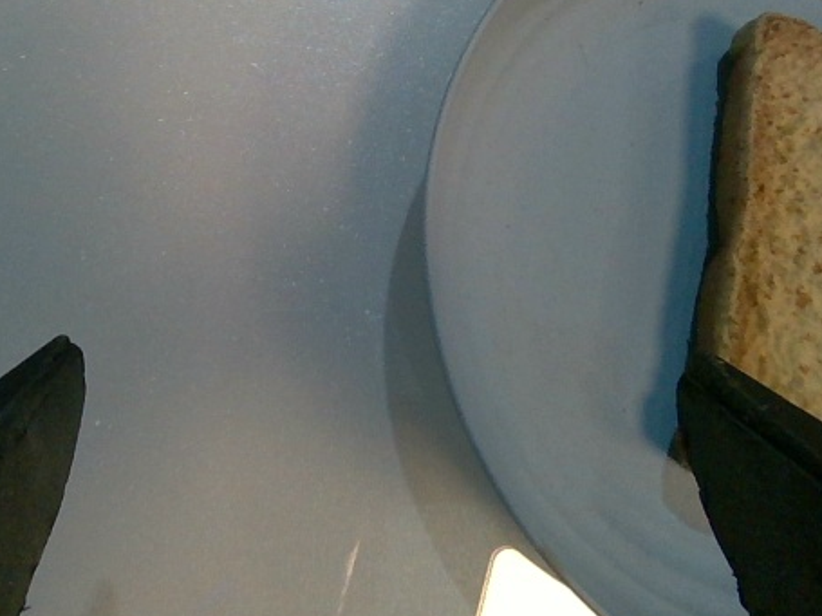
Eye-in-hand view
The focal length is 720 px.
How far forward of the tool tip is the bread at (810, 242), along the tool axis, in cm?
5.7 centimetres
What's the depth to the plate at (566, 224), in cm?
18.1 centimetres
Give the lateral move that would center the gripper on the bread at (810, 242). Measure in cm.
right: 10.2 centimetres
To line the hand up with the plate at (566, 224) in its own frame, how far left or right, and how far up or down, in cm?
right: 5.6 centimetres, down: 2.3 centimetres
